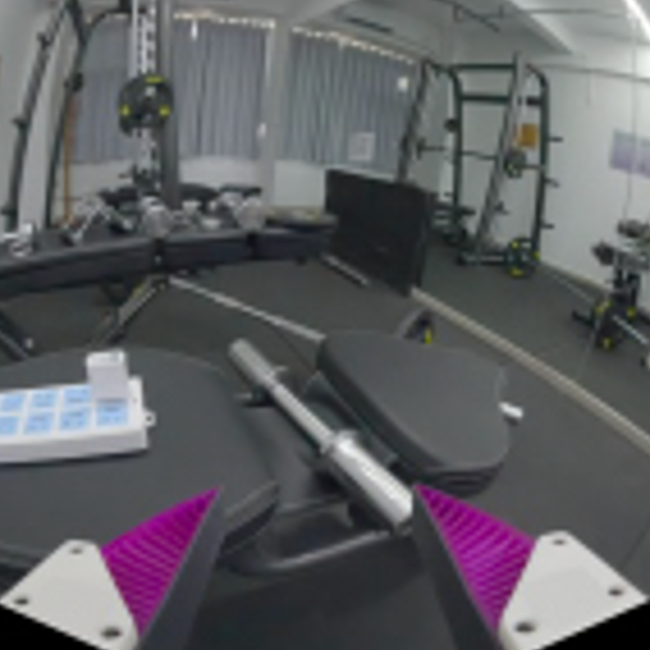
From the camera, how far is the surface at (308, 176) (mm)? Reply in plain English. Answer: Along the camera's viewing axis, the surface at (308, 176) is 4966 millimetres out.
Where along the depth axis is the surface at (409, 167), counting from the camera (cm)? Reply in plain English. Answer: The surface at (409, 167) appears at a camera distance of 471.6 centimetres.
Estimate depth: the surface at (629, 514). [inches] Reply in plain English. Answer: The camera sees the surface at (629, 514) at a depth of 38.6 inches.
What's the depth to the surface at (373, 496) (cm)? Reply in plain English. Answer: The surface at (373, 496) lies at roughly 39.5 centimetres from the camera.
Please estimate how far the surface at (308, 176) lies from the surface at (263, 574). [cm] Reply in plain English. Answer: The 3D distance between the surface at (308, 176) and the surface at (263, 574) comes to 499.0 centimetres.
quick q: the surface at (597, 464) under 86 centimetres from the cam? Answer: No.
